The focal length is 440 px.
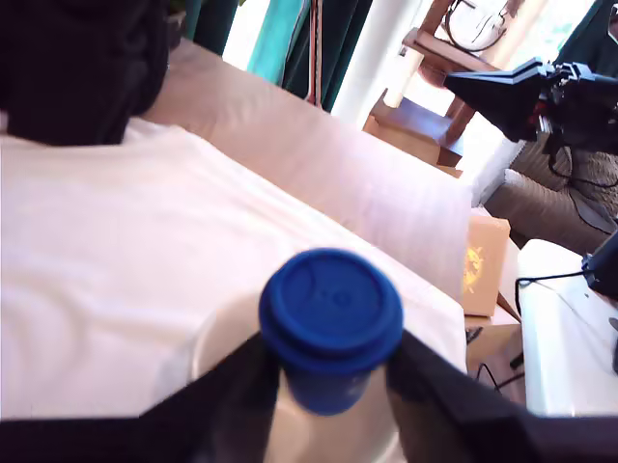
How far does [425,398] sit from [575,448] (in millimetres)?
40

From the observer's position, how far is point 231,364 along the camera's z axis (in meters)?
0.101

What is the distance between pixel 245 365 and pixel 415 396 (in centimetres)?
3.9

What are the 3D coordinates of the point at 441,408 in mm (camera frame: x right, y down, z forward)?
(24, 33, 82)

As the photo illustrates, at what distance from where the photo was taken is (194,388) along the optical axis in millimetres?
92

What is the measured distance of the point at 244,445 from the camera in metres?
0.095

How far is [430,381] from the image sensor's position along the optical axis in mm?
91

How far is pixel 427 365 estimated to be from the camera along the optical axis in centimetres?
9.9

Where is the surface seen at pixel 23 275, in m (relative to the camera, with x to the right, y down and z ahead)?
(-0.160, 0.025, 0.244)

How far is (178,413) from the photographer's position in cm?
8.2

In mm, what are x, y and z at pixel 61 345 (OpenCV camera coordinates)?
(-127, 59, 223)

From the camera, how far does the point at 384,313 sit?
3.56 inches

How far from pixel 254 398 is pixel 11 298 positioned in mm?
196

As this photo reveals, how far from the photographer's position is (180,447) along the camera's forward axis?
0.066 meters

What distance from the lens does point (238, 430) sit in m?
0.092

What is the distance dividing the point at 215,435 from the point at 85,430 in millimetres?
27

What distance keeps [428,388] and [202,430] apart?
0.147 ft
